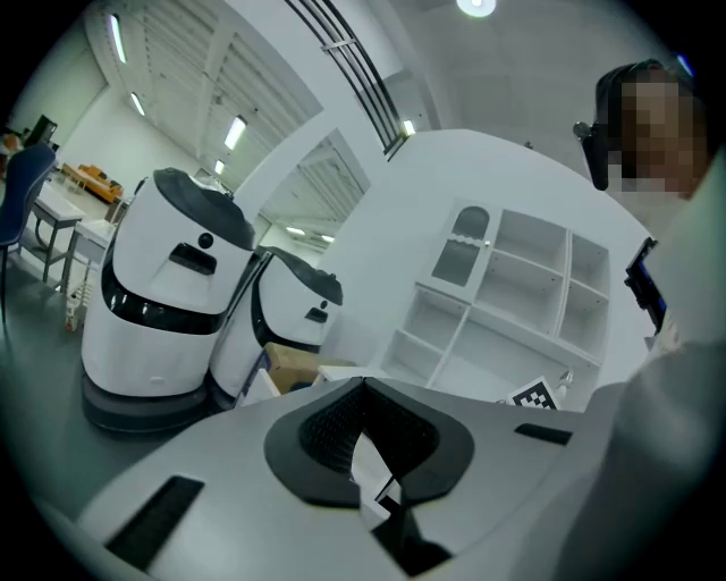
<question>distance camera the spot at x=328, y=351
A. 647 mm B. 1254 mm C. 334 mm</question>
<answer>B</answer>
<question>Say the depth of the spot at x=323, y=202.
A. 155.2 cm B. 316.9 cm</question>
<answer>B</answer>
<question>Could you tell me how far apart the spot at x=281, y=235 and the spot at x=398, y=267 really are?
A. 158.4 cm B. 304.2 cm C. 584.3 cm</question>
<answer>C</answer>
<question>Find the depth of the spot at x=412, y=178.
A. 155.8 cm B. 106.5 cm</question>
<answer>A</answer>
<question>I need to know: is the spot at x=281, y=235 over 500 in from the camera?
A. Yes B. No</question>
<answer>B</answer>
